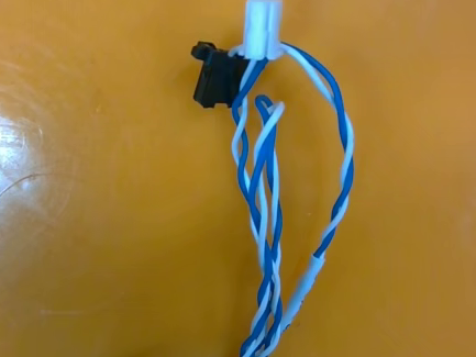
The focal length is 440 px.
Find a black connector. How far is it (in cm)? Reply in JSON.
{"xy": [218, 78], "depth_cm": 7.4}
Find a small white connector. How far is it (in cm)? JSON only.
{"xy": [262, 22], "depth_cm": 6.9}
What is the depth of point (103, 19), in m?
0.077
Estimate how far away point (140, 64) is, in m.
0.079
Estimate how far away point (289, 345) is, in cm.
9.7
